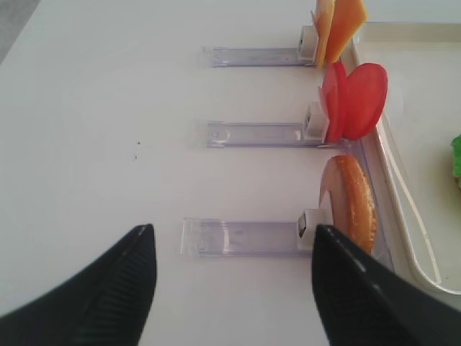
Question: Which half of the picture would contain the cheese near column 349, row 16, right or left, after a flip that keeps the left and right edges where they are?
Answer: right

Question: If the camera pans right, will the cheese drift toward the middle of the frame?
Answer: yes

